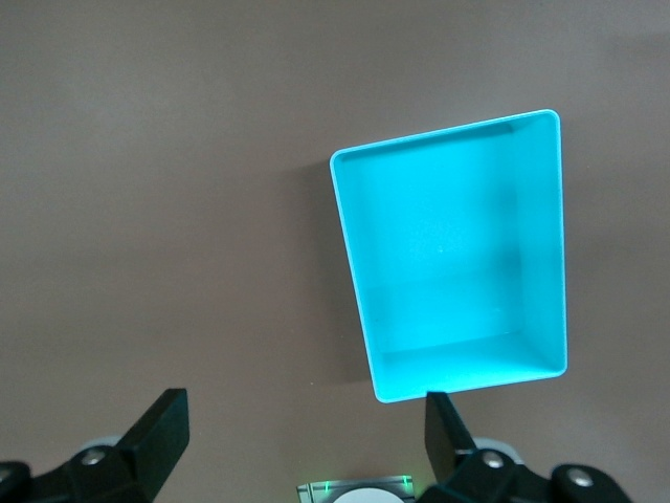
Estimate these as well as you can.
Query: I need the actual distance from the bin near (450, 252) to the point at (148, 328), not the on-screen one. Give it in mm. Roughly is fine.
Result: 457 millimeters
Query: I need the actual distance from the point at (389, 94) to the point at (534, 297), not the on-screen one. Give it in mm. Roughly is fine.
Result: 320 millimeters
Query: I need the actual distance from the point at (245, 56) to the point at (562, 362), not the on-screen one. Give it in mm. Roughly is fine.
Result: 528 millimeters
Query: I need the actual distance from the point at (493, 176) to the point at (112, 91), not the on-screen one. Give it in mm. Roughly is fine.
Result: 500 millimeters
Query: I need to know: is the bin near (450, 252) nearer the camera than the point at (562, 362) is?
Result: No
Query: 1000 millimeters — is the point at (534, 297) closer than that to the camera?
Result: Yes
